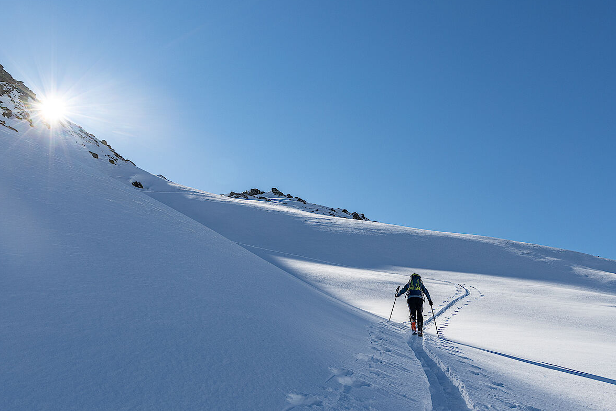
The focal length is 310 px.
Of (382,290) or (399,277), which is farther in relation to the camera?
(399,277)

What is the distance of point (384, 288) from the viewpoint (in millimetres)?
15090

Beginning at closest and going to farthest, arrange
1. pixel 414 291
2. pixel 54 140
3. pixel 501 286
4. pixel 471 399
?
pixel 471 399, pixel 414 291, pixel 54 140, pixel 501 286

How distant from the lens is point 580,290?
18.4 m

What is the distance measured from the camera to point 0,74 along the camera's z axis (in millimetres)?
35172

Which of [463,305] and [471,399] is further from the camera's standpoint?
[463,305]

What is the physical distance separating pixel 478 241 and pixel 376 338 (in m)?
28.0

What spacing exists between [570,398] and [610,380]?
148 cm

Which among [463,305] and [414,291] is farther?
[463,305]

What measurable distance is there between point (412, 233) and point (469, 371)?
27479 millimetres

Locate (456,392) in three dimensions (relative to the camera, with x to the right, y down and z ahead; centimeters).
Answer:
(210, 264, 439)

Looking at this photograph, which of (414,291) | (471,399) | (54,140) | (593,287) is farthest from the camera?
(593,287)

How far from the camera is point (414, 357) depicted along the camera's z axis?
19.4 ft

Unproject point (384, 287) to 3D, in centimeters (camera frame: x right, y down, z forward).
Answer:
(372, 399, 1516)

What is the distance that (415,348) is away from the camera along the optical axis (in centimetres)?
675

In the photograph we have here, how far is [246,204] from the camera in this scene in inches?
1583

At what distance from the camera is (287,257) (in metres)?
22.5

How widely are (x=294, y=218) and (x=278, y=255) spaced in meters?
12.6

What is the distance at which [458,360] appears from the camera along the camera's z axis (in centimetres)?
590

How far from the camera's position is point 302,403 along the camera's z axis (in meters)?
3.11

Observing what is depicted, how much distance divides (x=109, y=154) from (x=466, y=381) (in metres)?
58.7

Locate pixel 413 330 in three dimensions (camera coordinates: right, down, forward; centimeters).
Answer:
(278, 329, 824)

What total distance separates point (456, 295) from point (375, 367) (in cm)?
1205
